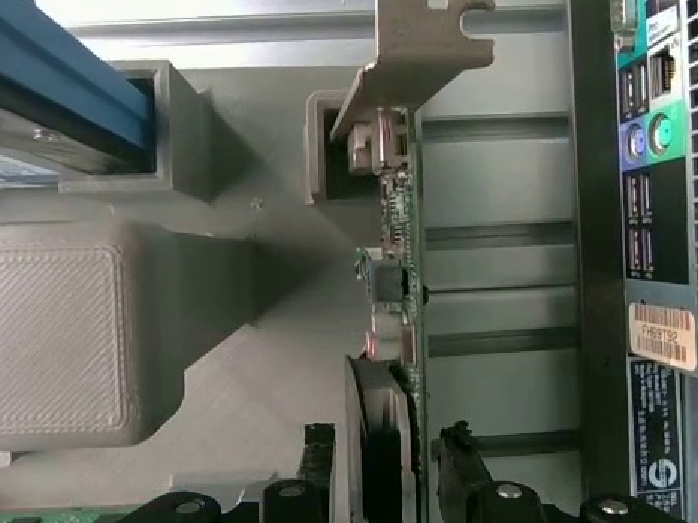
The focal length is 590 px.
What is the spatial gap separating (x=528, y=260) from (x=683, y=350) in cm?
6.5

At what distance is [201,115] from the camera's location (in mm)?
202

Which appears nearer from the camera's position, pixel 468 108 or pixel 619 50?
pixel 619 50

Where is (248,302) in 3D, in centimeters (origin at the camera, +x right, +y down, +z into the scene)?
(-3.5, 1.4, 20.5)

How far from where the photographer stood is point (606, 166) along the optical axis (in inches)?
7.86

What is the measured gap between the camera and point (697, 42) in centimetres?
15.5

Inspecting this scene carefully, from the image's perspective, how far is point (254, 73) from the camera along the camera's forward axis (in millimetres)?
213

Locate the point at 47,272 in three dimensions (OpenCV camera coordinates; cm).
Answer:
(-3.7, 0.1, 7.2)

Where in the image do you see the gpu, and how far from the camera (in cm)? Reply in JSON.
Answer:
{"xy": [393, 274], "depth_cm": 14.1}

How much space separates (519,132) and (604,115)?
30mm

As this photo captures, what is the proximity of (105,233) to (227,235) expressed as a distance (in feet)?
0.465

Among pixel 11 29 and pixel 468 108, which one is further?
pixel 468 108

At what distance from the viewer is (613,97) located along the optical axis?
199mm

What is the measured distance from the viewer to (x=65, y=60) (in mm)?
120

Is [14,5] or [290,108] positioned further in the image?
[290,108]

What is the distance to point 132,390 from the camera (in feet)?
0.241

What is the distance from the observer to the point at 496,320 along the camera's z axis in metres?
0.220

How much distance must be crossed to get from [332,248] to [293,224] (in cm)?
1.7

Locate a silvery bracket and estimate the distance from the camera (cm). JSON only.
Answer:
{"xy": [419, 48], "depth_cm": 9.1}
